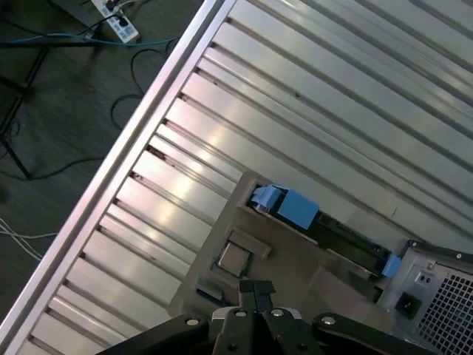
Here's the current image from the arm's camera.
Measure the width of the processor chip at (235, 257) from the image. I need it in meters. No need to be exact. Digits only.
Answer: 0.03
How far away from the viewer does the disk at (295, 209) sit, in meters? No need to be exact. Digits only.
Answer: 0.22
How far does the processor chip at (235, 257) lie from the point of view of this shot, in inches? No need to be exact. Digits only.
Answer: 14
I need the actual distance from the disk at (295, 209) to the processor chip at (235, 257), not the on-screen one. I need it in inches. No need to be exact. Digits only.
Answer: 6
